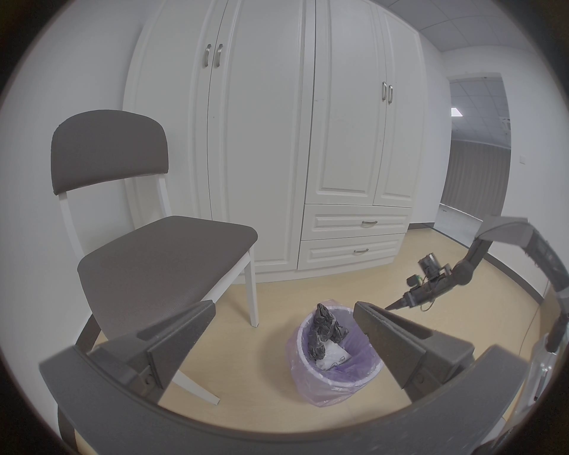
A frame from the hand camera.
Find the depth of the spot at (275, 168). about 23.1 inches
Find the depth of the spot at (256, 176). about 23.0 inches
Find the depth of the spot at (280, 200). about 25.3 inches
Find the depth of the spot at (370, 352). about 11.8 inches
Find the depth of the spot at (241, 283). about 31.4 inches
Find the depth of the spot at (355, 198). about 28.3 inches
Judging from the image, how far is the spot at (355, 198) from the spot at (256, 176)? about 19.2 inches
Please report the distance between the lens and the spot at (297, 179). about 24.6 inches
